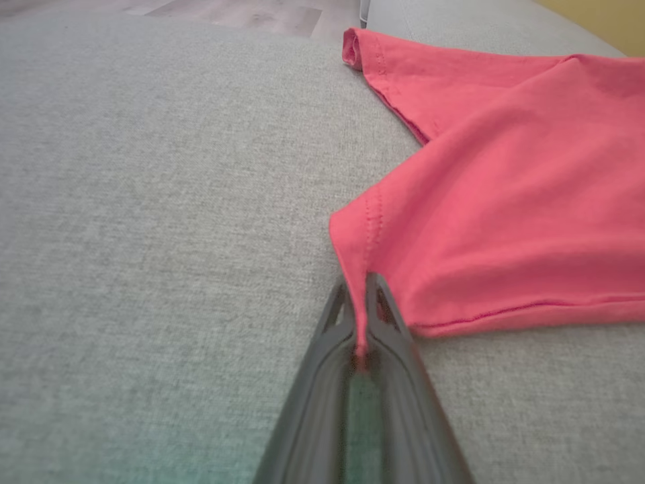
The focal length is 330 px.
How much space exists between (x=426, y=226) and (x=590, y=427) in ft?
0.278

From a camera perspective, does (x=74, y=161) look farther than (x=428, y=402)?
Yes

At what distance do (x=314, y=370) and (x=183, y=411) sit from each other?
0.143 ft

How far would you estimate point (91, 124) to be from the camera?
0.165m

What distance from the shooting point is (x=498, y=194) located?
0.455 feet

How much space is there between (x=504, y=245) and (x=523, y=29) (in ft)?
2.095

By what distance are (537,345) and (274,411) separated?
0.286 ft

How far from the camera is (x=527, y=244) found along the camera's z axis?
0.123m

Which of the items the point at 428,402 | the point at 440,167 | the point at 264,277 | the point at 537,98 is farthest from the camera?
the point at 537,98

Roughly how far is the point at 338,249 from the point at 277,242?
0.026 meters

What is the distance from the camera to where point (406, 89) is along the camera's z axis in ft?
0.705

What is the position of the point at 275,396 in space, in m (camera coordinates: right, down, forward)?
(-0.013, 0.042, 0.090)

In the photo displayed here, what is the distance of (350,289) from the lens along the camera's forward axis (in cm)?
9.5

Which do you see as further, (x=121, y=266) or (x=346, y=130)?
(x=346, y=130)

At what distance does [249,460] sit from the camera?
0.081 metres

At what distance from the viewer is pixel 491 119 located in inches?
6.75

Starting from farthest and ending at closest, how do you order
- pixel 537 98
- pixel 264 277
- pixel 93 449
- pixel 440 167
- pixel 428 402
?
pixel 537 98 > pixel 440 167 > pixel 264 277 > pixel 93 449 > pixel 428 402

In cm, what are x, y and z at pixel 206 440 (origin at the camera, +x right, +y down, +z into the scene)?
(-2.9, 5.0, 8.3)

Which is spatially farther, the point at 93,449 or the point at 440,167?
the point at 440,167

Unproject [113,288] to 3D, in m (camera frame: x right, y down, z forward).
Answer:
(-0.065, 0.014, 0.108)

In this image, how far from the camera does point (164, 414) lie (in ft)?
0.284

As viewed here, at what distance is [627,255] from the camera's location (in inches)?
4.57

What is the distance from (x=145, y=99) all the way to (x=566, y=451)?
0.234 meters
